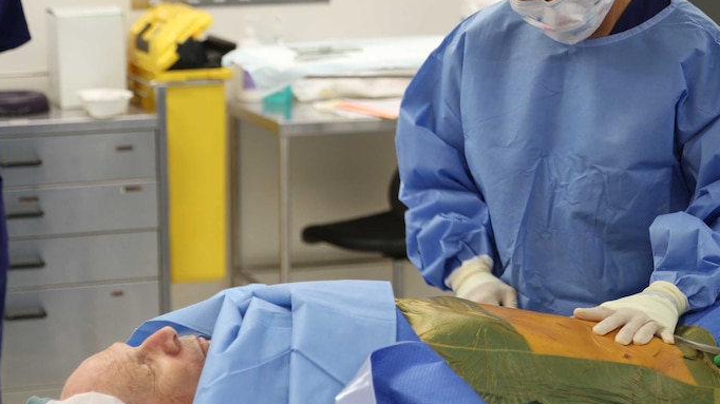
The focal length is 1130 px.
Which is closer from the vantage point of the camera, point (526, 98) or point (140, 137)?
point (526, 98)

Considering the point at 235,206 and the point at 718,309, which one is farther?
the point at 235,206

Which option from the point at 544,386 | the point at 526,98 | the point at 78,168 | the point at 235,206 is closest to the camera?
the point at 544,386

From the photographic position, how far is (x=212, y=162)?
326 cm

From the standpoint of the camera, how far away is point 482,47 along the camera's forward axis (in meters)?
1.85

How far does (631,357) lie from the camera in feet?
4.81

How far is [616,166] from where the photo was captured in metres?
1.72

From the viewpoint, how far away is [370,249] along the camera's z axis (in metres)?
3.31

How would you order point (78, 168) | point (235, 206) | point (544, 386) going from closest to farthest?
point (544, 386), point (78, 168), point (235, 206)

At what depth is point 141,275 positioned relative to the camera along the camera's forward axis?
3191 millimetres

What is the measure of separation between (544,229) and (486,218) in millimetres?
106

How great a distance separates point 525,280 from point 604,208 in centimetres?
18

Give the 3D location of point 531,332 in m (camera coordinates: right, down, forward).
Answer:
(0.23, 0.17, 1.49)

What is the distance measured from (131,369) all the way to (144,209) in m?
1.61

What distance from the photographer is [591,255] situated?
1762 millimetres

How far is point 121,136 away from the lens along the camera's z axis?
3.09 meters

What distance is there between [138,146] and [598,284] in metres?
1.68

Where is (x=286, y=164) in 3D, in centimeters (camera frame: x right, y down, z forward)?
(-21, -11, 317)

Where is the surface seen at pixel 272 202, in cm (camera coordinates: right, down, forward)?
(-29, 0, 377)

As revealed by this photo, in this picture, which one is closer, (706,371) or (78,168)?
(706,371)

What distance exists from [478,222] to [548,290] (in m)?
0.16

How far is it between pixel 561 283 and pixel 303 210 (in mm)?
2078

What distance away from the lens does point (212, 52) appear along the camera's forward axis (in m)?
3.27
